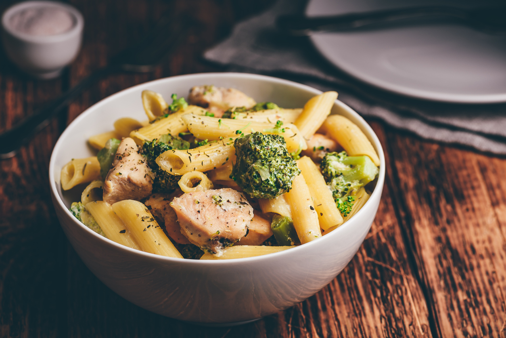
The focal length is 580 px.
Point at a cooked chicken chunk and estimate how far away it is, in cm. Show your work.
Position in the image: (213, 217)
Edges: (176, 214), (250, 219)
Apparent size = √((250 - 176)² + (219 - 214)²) = 74 px
Actual size ≈ 3.1 cm
Depth = focal length · actual size / apparent size = 580 · 3.1 / 74 = 24.3 cm
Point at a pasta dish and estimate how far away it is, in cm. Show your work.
Position in the image: (222, 174)
Edges: (63, 187), (377, 164)
Apparent size = √((377 - 63)² + (187 - 164)²) = 315 px
Actual size ≈ 14.2 cm
Depth = focal length · actual size / apparent size = 580 · 14.2 / 315 = 26.1 cm
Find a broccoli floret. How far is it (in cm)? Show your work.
Position in the image: (263, 165)
Edges: (243, 136), (282, 193)
Apparent size = √((282 - 243)² + (193 - 136)²) = 69 px
Actual size ≈ 2.9 cm
Depth = focal length · actual size / apparent size = 580 · 2.9 / 69 = 24.4 cm
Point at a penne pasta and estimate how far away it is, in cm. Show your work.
Position in the image: (243, 127)
Edges: (185, 122), (305, 139)
Apparent size = √((305 - 185)² + (139 - 122)²) = 121 px
Actual size ≈ 5.8 cm
Depth = focal length · actual size / apparent size = 580 · 5.8 / 121 = 27.8 cm
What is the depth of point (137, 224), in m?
0.25
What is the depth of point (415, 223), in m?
0.34
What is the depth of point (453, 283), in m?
0.30
